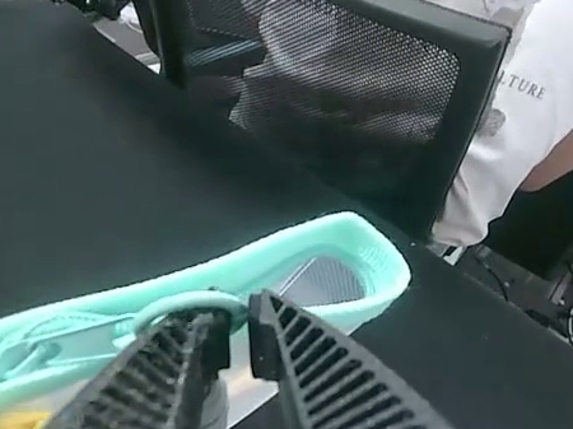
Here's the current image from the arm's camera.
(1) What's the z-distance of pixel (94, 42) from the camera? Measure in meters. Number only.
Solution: 0.624
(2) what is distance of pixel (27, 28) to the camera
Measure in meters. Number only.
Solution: 0.623
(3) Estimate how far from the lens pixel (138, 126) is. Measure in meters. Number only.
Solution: 0.521
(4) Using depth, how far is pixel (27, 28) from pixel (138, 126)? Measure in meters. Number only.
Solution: 0.208
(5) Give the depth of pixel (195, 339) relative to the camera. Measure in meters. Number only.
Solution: 0.116
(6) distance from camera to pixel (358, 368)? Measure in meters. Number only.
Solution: 0.105
